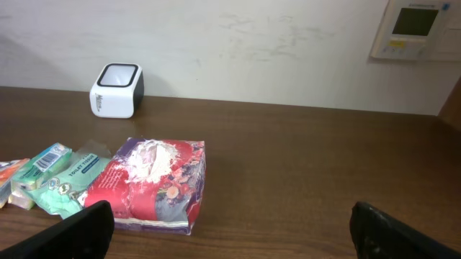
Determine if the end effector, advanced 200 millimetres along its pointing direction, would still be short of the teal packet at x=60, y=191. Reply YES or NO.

NO

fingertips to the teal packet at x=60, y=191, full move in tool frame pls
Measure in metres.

0.191 metres to the left, 0.101 metres down and 0.135 metres forward

